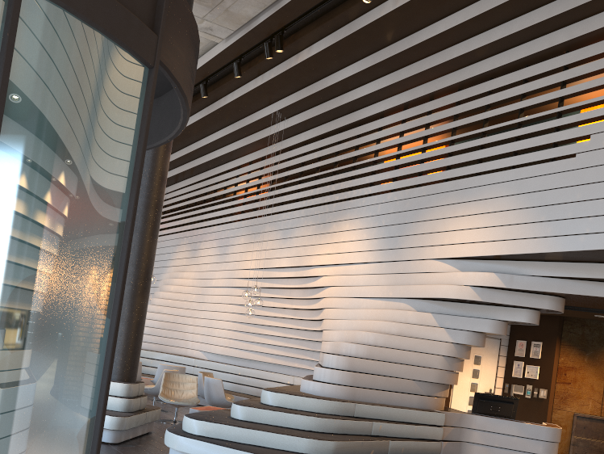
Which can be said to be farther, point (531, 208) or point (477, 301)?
point (477, 301)

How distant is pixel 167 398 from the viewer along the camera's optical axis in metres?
10.8

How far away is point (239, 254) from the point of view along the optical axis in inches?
584

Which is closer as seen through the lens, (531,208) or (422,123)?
(531,208)

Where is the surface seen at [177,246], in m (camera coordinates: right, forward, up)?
(-3.19, 18.22, -0.51)

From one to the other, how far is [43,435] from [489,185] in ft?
24.5

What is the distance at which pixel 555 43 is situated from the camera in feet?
27.3

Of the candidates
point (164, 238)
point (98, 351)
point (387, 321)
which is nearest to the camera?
point (98, 351)

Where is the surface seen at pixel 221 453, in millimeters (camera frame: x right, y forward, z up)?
(-818, 6982, -2282)

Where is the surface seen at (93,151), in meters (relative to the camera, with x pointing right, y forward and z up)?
(-0.69, 2.39, 0.24)

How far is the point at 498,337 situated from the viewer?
11.7m

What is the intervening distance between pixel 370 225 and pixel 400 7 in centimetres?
320

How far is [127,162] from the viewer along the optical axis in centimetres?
256

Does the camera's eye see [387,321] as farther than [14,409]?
Yes

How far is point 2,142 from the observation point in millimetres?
2091

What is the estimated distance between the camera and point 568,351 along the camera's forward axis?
10971mm

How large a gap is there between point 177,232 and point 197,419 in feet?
37.6

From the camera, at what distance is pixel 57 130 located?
2251mm

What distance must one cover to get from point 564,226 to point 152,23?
614cm

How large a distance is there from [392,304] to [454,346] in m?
1.25

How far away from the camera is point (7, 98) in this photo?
211 cm

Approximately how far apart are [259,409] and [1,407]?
5925 millimetres

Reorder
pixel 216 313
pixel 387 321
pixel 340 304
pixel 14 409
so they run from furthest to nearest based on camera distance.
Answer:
pixel 216 313 → pixel 340 304 → pixel 387 321 → pixel 14 409
